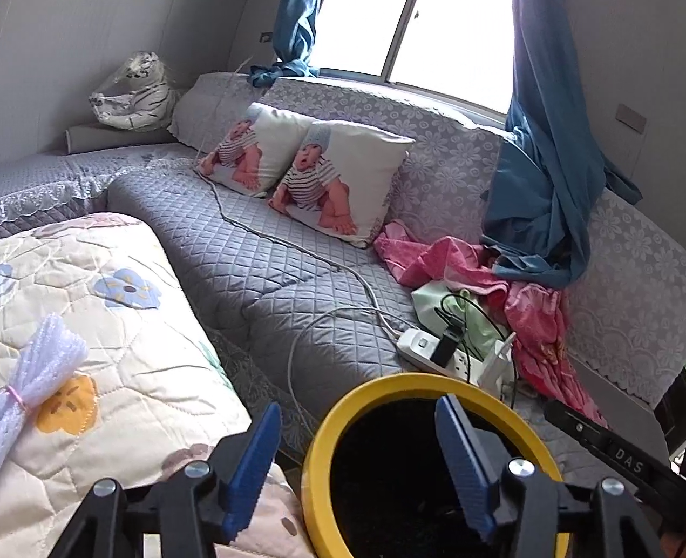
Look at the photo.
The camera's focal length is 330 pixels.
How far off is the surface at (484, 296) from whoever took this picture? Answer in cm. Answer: 63.2
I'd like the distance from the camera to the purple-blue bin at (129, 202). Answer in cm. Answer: not found
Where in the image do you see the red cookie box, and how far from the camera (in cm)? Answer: can't see any red cookie box
